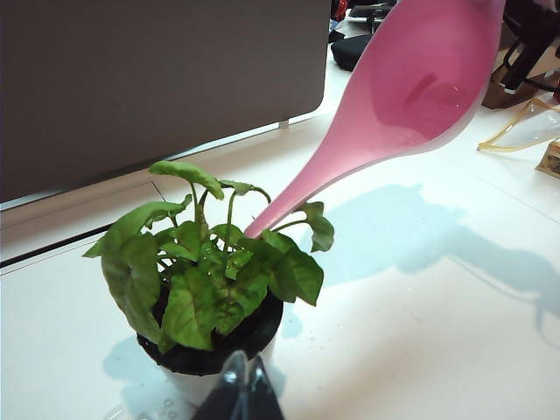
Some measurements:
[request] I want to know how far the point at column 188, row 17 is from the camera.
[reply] I'd estimate 64.1 cm.
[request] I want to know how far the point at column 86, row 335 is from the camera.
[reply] I'd estimate 48.9 cm.
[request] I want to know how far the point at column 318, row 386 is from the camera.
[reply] I'd estimate 44.3 cm.
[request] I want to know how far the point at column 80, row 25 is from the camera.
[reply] I'd estimate 56.7 cm.
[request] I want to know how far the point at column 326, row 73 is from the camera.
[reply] I'd estimate 115.3 cm.
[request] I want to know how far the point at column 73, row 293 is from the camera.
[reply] I'd estimate 53.8 cm.
